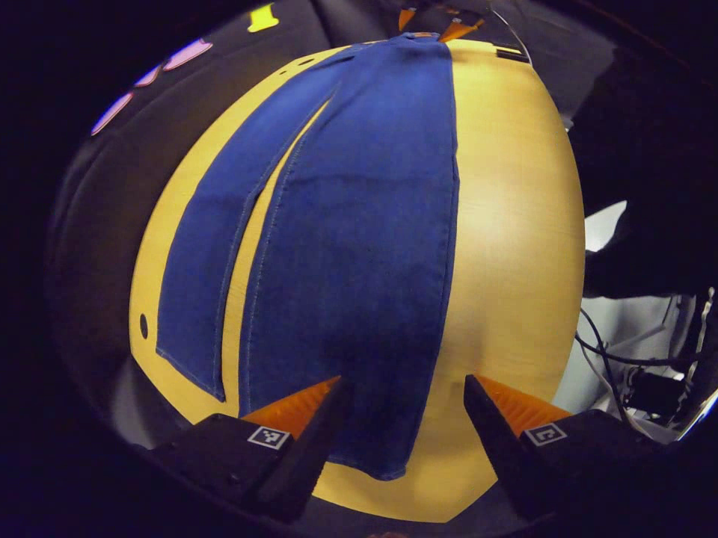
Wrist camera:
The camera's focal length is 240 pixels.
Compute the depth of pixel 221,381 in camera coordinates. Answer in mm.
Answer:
197
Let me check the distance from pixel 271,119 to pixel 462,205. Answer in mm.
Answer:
309
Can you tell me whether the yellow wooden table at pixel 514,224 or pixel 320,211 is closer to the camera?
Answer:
yellow wooden table at pixel 514,224
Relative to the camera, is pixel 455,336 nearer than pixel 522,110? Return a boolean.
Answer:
True
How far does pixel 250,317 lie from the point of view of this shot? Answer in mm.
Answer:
198
